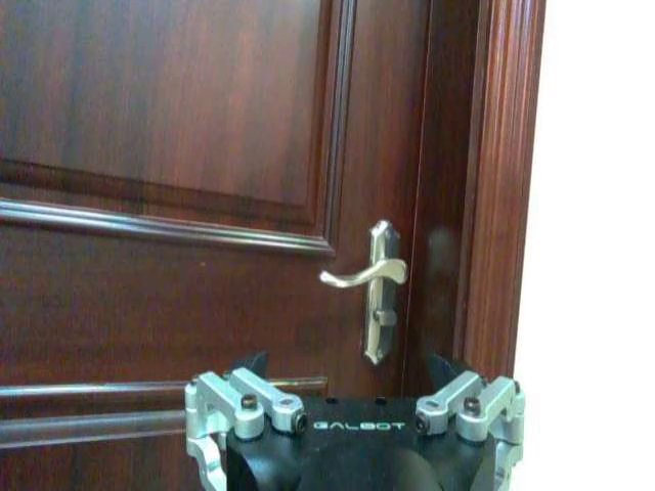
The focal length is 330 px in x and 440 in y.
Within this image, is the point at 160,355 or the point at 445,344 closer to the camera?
the point at 160,355

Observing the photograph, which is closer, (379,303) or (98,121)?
(98,121)

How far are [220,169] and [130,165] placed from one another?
0.298ft

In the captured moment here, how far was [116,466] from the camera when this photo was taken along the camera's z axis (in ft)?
1.161

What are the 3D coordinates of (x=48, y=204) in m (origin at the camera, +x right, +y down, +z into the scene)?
(-0.284, -0.033, 0.321)

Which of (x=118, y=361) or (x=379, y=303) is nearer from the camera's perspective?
(x=118, y=361)

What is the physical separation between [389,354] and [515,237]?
0.194 meters

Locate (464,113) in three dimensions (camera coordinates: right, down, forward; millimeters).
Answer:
(155, -123, 399)

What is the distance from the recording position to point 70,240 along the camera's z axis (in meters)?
0.328

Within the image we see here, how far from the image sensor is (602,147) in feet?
1.498

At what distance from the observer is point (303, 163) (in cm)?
41.2

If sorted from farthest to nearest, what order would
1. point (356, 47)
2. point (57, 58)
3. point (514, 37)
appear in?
point (356, 47), point (514, 37), point (57, 58)

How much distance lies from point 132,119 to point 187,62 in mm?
74

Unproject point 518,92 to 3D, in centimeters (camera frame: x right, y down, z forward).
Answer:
(20.9, -13.4, 37.8)

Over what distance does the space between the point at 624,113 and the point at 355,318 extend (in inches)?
17.03

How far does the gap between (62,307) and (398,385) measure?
15.90 inches

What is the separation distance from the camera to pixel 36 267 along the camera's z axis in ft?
1.048

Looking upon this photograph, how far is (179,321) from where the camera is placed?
369 millimetres

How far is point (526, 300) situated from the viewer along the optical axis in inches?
16.94

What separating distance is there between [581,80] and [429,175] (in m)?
0.223

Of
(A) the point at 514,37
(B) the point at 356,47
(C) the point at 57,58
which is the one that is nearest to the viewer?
(C) the point at 57,58

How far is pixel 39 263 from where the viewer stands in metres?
0.320

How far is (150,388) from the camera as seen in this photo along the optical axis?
1.186ft
